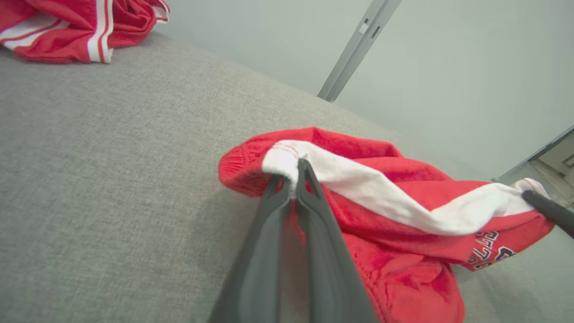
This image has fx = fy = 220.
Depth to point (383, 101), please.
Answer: 77 cm
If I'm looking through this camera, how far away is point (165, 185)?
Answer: 16 cm
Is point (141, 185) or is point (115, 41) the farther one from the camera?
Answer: point (115, 41)
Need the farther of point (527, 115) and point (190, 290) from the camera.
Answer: point (527, 115)
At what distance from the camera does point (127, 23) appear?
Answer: 25 cm
